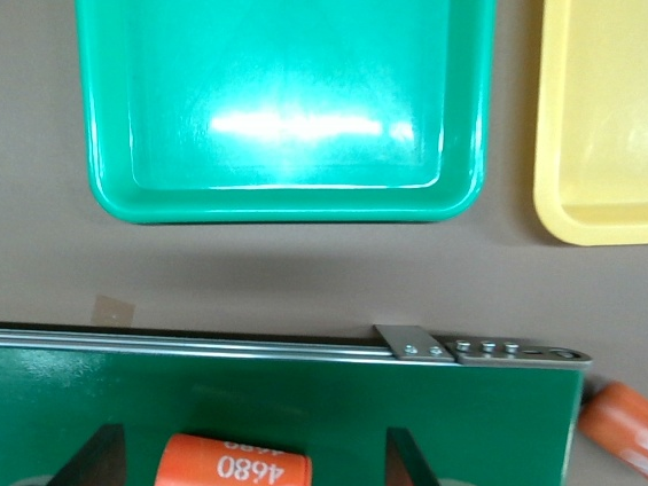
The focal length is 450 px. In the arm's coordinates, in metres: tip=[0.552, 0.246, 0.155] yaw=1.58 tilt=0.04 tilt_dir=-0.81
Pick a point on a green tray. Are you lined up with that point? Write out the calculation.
Green tray: at (233, 109)
Going straight down, the gripper lands at: (272, 357)
Gap right in the image ≈ -0.028 m
Gap up in the image ≈ 0.153 m
Image right, in the arm's axes = (cos(yaw), sin(yaw)) = (cos(1.58), sin(1.58)) = (-0.009, 1.000)
Image up, in the arm's axes = (-sin(yaw), cos(yaw)) = (-1.000, -0.009)
Move = gap right * image right + gap up * image up = -0.028 * (-0.009, 1.000) + 0.153 * (-1.000, -0.009) = (-0.153, -0.029) m
Target = tip + move = (0.552, 0.246) + (-0.153, -0.029) = (0.399, 0.217) m
Distance to move = sqrt((-0.153)^2 + (-0.029)^2) = 0.156 m
Lined up (within 0.02 m)? 0.156 >= 0.02, so no
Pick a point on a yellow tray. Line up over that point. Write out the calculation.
Yellow tray: at (595, 108)
Going straight down, the gripper lands at: (272, 357)
Gap right in the image ≈ 0.214 m
Gap up in the image ≈ 0.150 m
Image right, in the arm's axes = (cos(yaw), sin(yaw)) = (cos(1.58), sin(1.58)) = (-0.009, 1.000)
Image up, in the arm's axes = (-sin(yaw), cos(yaw)) = (-1.000, -0.009)
Move = gap right * image right + gap up * image up = 0.214 * (-0.009, 1.000) + 0.150 * (-1.000, -0.009) = (-0.152, 0.213) m
Target = tip + move = (0.552, 0.246) + (-0.152, 0.213) = (0.400, 0.459) m
Distance to move = sqrt((-0.152)^2 + 0.213^2) = 0.262 m
Lined up to begin with (within 0.02 m)? 0.262 >= 0.02, so no
